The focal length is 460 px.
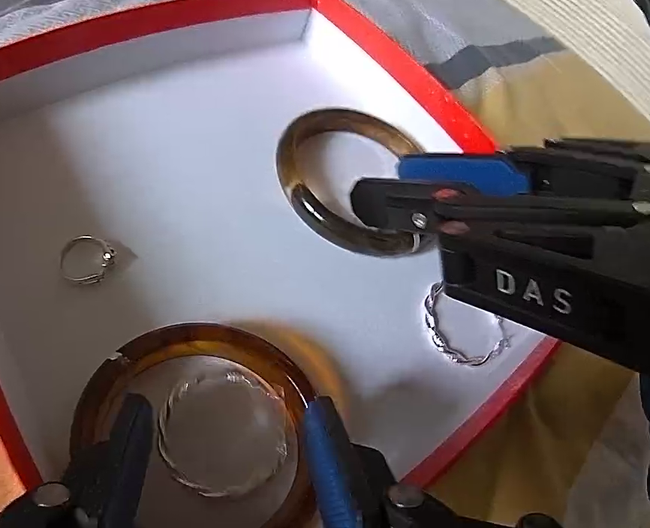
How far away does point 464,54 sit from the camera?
29.4 cm

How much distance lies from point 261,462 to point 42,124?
16.1 cm

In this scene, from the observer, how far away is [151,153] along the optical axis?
6.87 inches

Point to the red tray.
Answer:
(106, 25)

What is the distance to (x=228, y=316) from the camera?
151 millimetres

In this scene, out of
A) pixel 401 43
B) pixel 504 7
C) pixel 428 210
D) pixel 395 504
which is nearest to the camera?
pixel 395 504

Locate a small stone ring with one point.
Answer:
(89,260)

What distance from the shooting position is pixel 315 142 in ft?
0.676

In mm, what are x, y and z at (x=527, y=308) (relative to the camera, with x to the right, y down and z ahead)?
(45, 9, 95)

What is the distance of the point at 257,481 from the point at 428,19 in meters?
0.338

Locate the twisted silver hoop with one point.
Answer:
[221, 435]

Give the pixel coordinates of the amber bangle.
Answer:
(106, 400)

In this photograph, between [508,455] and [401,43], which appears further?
[401,43]

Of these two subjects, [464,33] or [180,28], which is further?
[464,33]

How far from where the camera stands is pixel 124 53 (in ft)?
0.583

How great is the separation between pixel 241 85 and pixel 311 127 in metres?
0.043

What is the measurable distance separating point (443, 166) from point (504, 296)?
0.093 meters

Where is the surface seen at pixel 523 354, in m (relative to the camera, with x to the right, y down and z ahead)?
(0.085, 0.036, 0.180)

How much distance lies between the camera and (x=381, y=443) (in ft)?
0.474

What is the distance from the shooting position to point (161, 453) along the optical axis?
11.9cm

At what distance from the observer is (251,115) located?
20.3cm
